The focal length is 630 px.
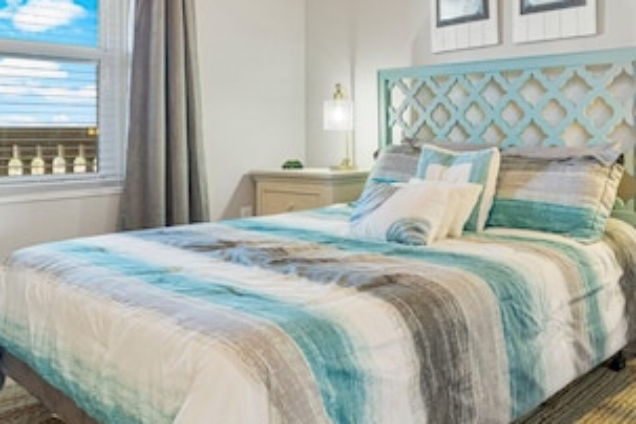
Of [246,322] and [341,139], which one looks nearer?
[246,322]

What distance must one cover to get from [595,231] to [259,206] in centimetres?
235

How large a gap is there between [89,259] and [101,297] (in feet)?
1.38

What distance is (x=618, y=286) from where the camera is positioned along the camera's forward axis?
7.74 feet

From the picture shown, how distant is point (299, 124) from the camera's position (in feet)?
14.9

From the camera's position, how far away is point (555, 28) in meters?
2.97

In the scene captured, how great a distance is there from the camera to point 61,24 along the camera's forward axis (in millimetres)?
3534

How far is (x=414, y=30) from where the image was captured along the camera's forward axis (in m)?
3.71

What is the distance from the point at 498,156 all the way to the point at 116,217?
2191 mm

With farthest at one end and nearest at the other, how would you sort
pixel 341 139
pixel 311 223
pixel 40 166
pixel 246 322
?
1. pixel 341 139
2. pixel 40 166
3. pixel 311 223
4. pixel 246 322

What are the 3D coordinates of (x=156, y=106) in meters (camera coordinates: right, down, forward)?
(-0.88, -0.60, 3.57)

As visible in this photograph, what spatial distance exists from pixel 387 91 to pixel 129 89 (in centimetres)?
149

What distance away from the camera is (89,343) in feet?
5.91

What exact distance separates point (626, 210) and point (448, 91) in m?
1.19

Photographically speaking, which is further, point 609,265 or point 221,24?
point 221,24

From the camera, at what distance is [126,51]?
12.2ft

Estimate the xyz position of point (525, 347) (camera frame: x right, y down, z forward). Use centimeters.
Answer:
(64, 41, 194)

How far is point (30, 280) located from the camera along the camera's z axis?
2173mm

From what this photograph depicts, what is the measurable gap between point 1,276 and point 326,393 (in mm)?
1434

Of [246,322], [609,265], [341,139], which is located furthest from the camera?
[341,139]

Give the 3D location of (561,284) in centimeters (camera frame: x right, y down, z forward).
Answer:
(82, 24, 209)

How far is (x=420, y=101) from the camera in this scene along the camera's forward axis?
3644 millimetres

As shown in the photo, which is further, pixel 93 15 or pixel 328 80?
pixel 328 80
